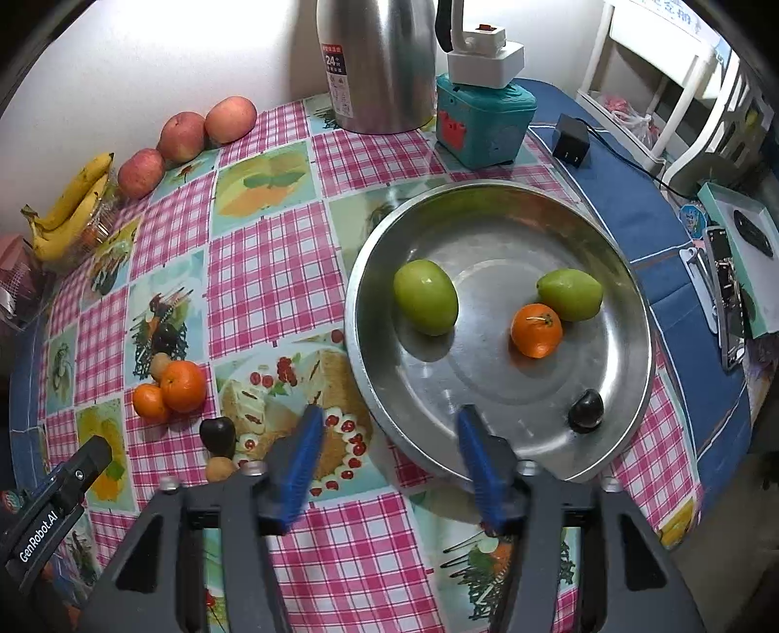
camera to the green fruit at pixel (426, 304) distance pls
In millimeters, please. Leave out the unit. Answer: 181
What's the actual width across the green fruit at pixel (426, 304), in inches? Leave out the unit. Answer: 1.5
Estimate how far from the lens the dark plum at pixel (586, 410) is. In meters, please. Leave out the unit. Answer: 0.167
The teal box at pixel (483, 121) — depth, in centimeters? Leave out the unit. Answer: 20.0
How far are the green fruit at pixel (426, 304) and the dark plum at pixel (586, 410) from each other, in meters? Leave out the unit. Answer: 0.133
